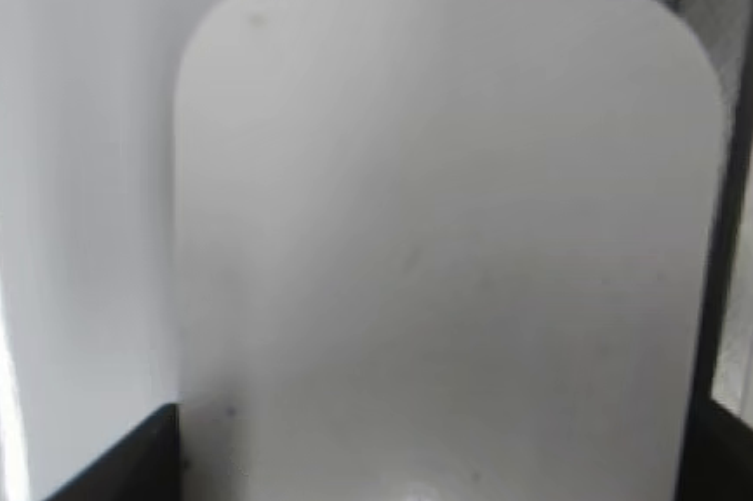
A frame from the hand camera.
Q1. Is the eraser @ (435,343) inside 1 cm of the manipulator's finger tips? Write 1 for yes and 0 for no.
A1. 0

